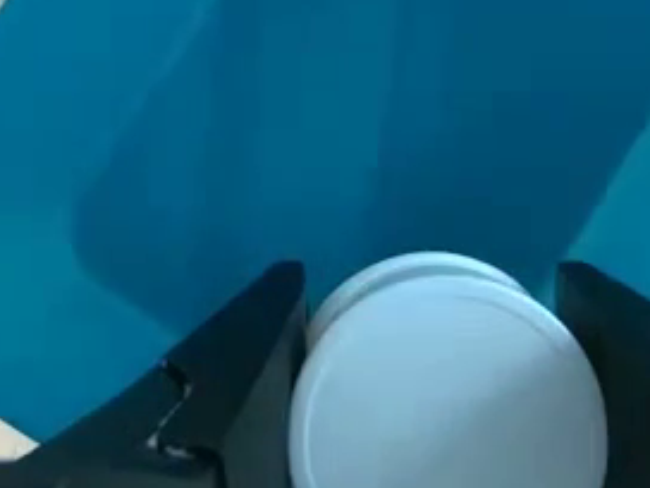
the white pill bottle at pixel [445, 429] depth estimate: 0.08 metres
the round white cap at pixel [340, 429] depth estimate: 0.08 metres
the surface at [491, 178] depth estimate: 0.19 metres
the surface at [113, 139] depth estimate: 0.19 metres
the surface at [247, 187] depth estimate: 0.19 metres
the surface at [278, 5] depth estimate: 0.19 metres
